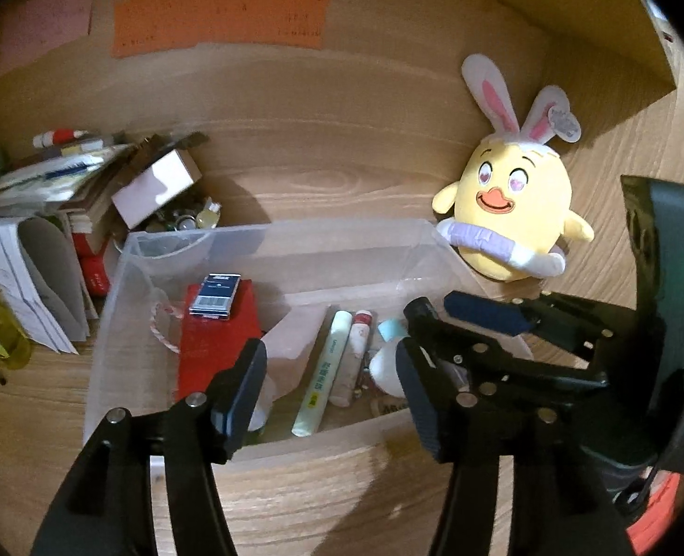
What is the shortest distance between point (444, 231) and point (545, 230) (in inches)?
4.83

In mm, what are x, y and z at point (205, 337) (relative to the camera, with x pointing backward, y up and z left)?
(-162, -38, 85)

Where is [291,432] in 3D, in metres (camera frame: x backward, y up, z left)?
(-0.167, -0.102, 0.032)

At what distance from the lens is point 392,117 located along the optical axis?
11.19 inches

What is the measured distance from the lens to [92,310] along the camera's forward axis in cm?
18.6

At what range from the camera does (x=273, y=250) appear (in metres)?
0.22

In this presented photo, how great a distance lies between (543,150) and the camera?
0.24 metres

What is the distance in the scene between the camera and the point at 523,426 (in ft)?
0.21

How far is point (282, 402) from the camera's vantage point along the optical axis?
0.18 m

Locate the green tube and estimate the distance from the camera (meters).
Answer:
(328,376), 0.191 meters

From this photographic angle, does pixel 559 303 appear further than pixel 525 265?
No

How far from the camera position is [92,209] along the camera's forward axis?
0.15 metres

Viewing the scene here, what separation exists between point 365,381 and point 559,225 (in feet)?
0.88

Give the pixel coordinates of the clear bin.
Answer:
[281,245]

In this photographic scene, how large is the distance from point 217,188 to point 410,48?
0.864 ft

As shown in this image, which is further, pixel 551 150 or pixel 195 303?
pixel 551 150

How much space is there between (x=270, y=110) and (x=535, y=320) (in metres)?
0.28

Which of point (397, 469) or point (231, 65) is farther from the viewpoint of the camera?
point (231, 65)

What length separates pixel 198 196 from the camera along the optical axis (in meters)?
0.25
